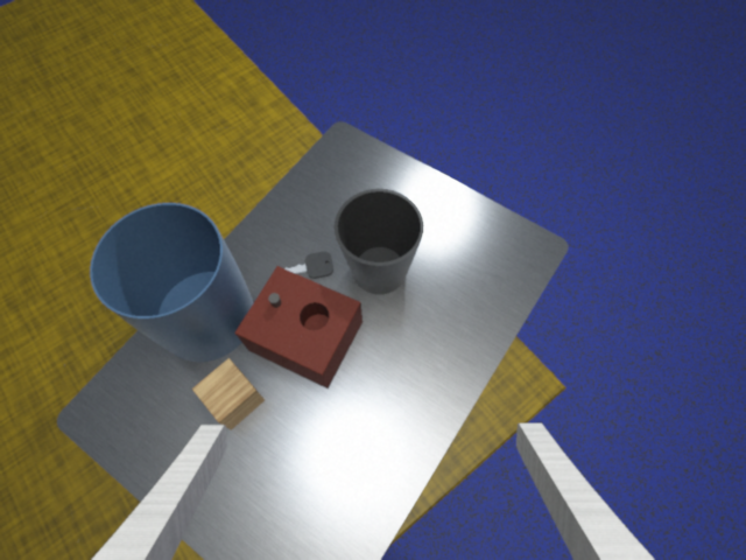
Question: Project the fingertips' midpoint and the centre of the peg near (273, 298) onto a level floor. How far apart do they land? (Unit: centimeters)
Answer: 16.4 centimetres

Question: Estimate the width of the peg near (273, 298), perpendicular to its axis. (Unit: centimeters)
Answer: 0.9 centimetres

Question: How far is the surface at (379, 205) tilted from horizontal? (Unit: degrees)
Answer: 82°

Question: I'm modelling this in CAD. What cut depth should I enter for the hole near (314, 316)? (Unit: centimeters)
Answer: 2.7 centimetres

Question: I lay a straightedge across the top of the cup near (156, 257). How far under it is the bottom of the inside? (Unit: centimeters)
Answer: 10.8 centimetres

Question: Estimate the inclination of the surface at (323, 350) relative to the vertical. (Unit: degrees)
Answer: 90°

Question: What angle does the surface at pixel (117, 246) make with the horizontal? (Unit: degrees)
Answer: 90°

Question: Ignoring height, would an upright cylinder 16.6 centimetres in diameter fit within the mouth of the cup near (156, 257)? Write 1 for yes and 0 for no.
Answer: 0

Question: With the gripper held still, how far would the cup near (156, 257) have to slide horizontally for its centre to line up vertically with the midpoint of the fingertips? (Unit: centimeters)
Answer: 21.7 centimetres

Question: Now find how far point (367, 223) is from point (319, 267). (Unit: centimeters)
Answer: 6.6 centimetres

